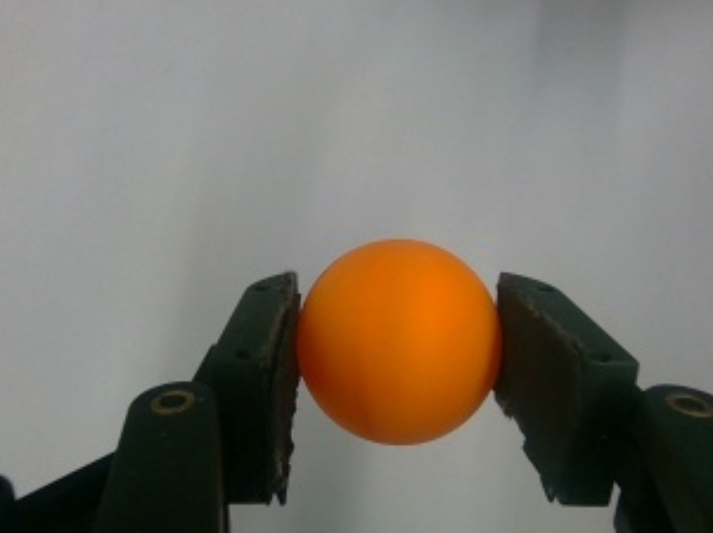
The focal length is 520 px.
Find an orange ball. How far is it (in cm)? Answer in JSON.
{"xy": [399, 320], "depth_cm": 7.8}
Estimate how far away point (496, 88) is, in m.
0.260
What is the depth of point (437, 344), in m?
0.078
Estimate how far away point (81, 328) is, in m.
0.261
